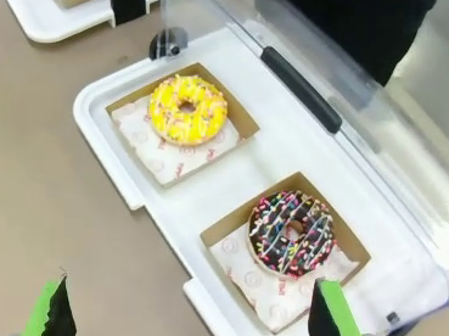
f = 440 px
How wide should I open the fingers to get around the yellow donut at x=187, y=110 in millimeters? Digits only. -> 94
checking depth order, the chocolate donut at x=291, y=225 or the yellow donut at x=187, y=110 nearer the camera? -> chocolate donut
